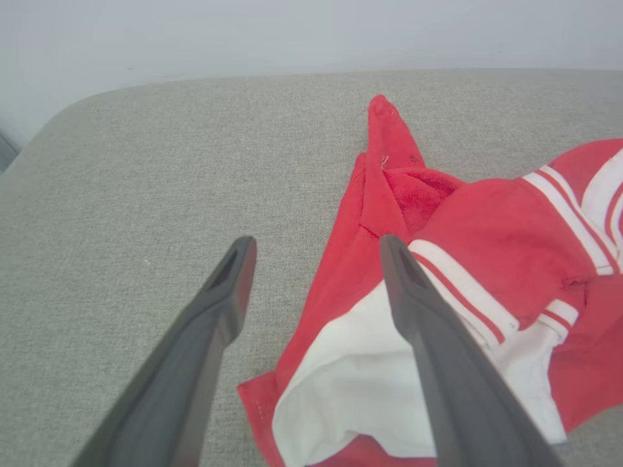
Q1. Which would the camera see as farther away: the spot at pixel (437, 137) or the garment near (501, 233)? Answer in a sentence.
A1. I think the spot at pixel (437, 137).

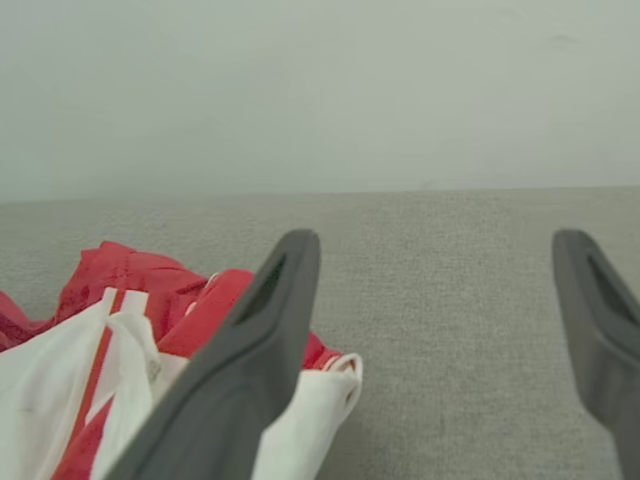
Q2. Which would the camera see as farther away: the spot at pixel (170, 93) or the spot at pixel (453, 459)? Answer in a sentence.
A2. I think the spot at pixel (170, 93).

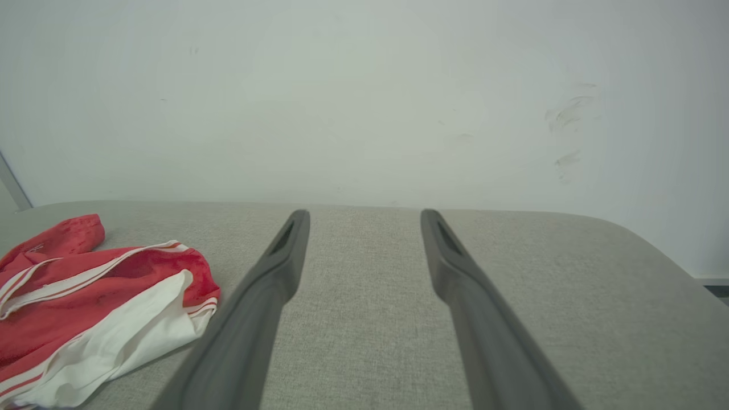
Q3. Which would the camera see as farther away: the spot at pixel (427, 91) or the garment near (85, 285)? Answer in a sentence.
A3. I think the spot at pixel (427, 91).

